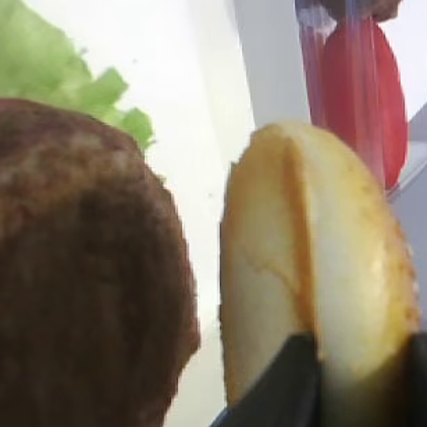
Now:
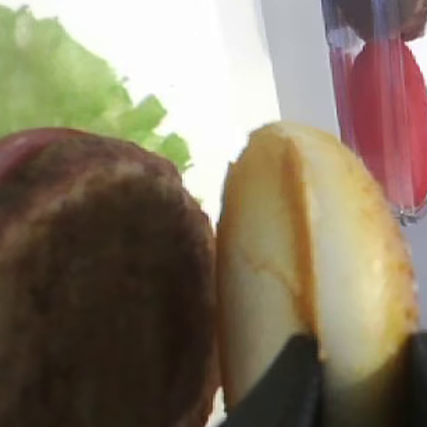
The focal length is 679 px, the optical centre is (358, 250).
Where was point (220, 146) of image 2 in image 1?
[186, 125]
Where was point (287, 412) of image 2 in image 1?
on the gripper
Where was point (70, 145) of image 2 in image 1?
[23, 115]
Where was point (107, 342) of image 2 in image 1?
[64, 321]
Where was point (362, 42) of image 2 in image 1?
[334, 22]
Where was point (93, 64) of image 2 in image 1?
[50, 34]
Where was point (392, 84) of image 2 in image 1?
[364, 64]
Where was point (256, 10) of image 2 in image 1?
out of view
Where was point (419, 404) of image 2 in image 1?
on the gripper
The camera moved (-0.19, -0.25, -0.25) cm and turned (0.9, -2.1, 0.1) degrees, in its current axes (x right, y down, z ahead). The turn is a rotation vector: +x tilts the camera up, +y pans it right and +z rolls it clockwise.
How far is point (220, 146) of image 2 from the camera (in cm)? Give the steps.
Same point in image 1: (186, 125)
Lens distortion: small
Without the rotation = (186, 125) rotated by (-0.9, 2.1, -0.1) degrees = (212, 137)
Shift in y = 137 - 146 = -9 px, too small to triangulate
Depth by eye ≈ 25.1 cm
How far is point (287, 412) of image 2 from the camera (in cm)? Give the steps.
Same point in image 1: it moves with the camera, so can't triangulate
Depth by eye ≈ 8.8 cm
